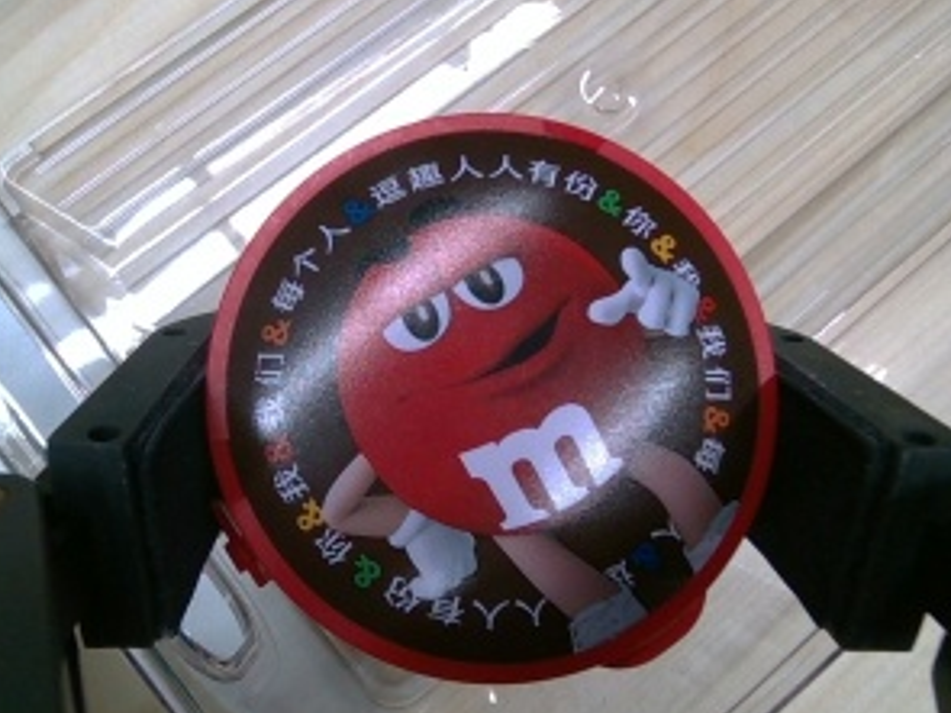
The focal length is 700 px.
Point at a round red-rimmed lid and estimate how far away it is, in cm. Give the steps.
Location: (494, 382)
Opposite edges: (491, 114), (491, 679)
Apparent size = 679 − 114 = 565 px
Physical size ≈ 6.6 cm
Depth = focal length × physical size / apparent size = 700 × 6.6 / 565 = 8.2 cm
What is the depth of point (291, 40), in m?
0.168
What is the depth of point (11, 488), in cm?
7.0
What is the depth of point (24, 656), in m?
0.051
